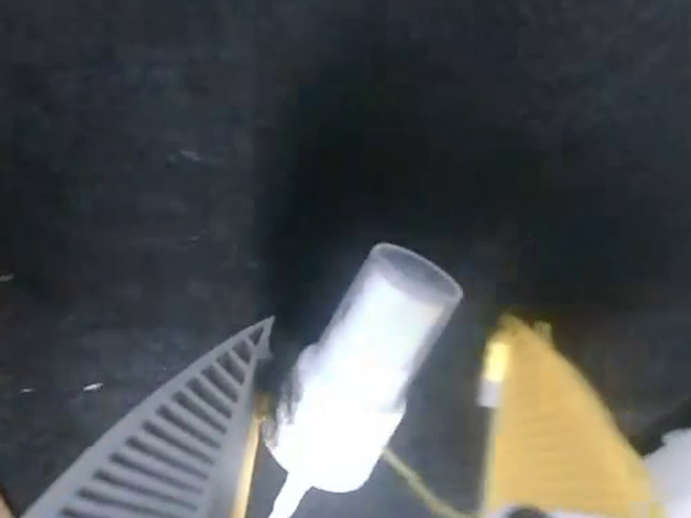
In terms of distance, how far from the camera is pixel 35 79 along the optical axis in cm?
12.9

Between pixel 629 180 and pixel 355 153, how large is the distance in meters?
0.05

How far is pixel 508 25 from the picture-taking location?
0.11 meters

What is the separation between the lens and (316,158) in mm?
125

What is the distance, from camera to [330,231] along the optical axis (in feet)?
0.43

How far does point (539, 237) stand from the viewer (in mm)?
125

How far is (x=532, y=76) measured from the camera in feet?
0.37

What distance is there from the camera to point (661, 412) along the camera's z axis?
136 millimetres

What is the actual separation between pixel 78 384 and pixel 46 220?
43 mm

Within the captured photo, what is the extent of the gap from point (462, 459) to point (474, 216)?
0.06 m

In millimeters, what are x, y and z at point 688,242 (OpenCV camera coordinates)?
(67, -3, 122)

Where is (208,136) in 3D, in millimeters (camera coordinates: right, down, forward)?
(-28, -25, 127)

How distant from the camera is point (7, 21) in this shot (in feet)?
0.41

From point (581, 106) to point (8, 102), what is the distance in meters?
0.12

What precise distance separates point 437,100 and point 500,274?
0.04m

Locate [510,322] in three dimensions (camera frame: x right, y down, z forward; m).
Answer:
(0.035, 0.013, 0.131)

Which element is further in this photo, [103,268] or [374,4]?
[103,268]

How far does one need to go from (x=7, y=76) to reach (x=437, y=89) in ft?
0.29

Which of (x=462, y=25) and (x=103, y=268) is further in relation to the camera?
(x=103, y=268)

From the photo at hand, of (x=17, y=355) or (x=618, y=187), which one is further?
(x=17, y=355)

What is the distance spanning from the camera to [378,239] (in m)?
0.13
